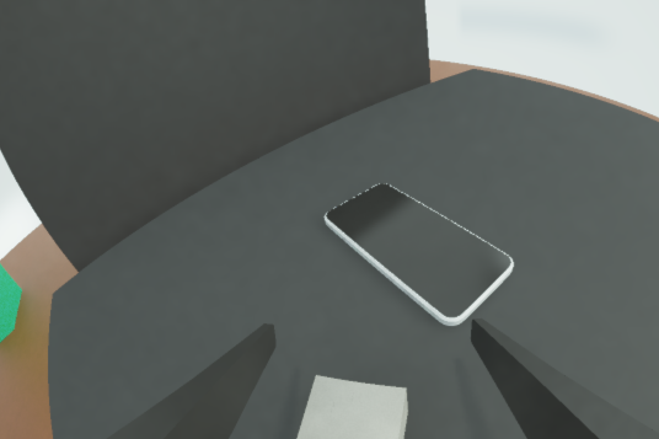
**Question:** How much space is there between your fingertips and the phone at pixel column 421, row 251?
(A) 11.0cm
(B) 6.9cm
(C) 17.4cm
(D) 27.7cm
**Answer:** (A) 11.0cm

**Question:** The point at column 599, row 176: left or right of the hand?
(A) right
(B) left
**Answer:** (A) right

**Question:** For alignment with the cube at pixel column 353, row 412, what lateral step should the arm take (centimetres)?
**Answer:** 0.9cm to the left

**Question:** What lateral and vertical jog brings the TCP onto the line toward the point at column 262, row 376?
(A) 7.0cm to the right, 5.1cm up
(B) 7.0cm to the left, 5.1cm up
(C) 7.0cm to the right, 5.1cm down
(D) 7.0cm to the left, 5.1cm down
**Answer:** (D) 7.0cm to the left, 5.1cm down

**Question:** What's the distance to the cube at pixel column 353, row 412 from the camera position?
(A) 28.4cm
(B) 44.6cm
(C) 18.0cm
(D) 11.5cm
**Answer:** (D) 11.5cm

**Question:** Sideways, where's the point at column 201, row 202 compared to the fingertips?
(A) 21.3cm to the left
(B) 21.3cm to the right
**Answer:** (A) 21.3cm to the left

